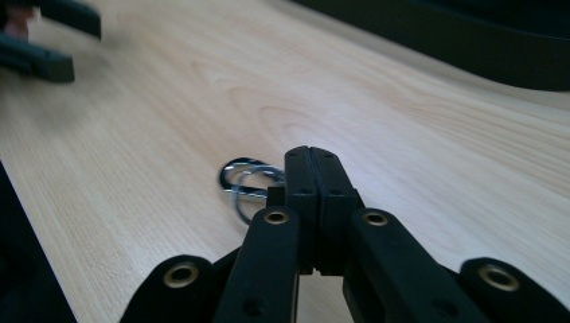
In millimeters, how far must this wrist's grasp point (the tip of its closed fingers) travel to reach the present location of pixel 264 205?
40

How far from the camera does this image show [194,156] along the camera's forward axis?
168 mm

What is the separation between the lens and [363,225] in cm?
7.0

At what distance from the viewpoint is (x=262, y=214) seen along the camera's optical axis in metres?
0.072

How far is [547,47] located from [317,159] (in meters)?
0.127

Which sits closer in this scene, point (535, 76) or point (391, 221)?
point (391, 221)

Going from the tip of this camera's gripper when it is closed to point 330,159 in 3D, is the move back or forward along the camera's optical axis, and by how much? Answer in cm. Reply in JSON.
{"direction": "back", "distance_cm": 1.8}

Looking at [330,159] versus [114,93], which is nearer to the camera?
[330,159]

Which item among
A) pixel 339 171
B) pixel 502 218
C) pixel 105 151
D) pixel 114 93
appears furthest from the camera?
pixel 114 93

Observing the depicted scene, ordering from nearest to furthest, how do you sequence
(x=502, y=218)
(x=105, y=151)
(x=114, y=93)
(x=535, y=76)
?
(x=502, y=218), (x=535, y=76), (x=105, y=151), (x=114, y=93)

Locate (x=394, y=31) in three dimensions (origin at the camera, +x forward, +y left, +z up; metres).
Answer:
(0.181, -0.069, 0.081)

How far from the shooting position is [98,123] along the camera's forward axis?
19.7 centimetres

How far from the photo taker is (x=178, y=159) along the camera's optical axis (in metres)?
0.168

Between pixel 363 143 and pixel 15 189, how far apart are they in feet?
0.689

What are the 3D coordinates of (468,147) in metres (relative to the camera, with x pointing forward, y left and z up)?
(0.141, -0.089, 0.007)

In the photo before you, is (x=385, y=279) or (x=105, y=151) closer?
(x=385, y=279)

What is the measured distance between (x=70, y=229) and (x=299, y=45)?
0.585ft

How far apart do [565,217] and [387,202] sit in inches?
2.70

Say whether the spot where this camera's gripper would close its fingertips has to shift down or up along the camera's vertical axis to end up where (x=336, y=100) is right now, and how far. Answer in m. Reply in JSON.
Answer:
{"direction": "up", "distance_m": 0.042}

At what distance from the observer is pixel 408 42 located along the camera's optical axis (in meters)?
0.180

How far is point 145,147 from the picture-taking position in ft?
0.584

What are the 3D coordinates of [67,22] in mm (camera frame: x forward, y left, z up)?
(219, 164, 105)

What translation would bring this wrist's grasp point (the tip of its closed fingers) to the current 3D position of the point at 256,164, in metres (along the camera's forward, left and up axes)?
(0.042, 0.024, 0.005)

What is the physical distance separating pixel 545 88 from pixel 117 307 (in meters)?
0.234

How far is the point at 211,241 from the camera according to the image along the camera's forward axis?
139mm

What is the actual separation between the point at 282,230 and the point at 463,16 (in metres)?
0.151

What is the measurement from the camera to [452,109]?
0.506 feet
